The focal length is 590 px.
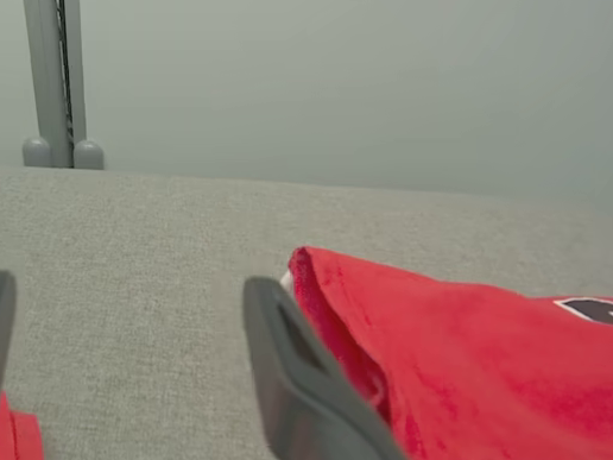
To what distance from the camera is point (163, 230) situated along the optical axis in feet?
1.24

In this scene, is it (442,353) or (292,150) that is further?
(292,150)

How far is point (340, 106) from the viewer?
0.75m

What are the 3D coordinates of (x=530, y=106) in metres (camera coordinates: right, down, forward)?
(0.242, -0.138, 0.766)

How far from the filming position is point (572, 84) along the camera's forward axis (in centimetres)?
75.5

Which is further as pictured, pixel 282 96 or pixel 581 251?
pixel 282 96

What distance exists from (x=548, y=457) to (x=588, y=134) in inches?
24.94

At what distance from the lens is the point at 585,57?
0.74 meters

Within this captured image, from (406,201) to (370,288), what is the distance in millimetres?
192

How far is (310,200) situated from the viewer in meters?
0.45

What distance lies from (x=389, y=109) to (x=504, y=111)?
0.13m

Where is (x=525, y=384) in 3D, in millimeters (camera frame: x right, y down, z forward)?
(87, 64, 273)

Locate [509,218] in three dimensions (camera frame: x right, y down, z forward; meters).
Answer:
(0.140, -0.008, 0.482)

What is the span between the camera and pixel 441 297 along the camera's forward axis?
0.31 m

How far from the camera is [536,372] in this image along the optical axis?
28.0 cm

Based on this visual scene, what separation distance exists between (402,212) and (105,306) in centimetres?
23.9

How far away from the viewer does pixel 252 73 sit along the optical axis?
71.3 cm

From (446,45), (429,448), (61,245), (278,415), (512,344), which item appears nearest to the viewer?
(278,415)

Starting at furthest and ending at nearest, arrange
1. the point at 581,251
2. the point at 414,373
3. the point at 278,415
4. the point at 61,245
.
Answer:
the point at 581,251 > the point at 61,245 > the point at 414,373 > the point at 278,415

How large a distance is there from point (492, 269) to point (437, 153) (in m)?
0.40

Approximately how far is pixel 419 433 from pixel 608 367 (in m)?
0.10

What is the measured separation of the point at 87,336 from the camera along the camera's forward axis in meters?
0.28

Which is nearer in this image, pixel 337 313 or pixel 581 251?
pixel 337 313
